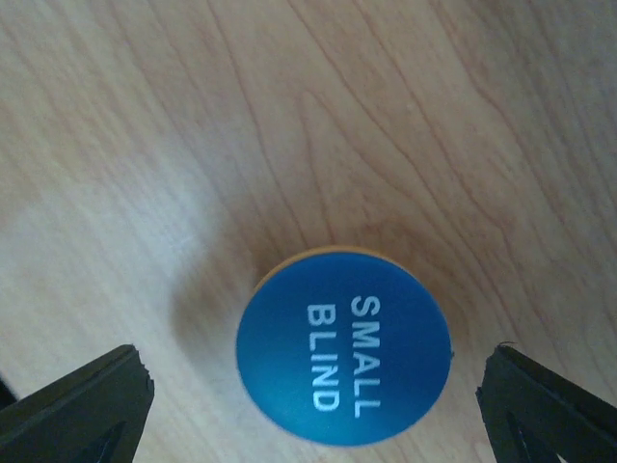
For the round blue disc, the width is 4.8 cm.
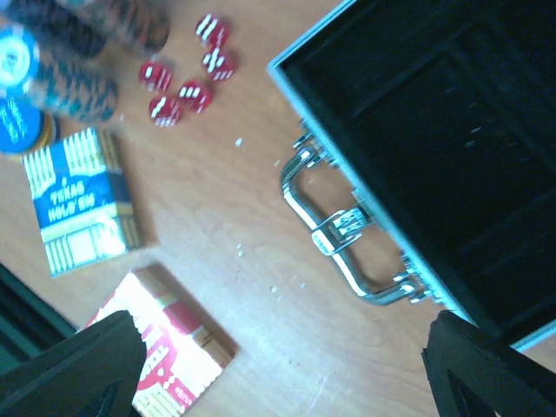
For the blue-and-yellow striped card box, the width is 6.7 cm.
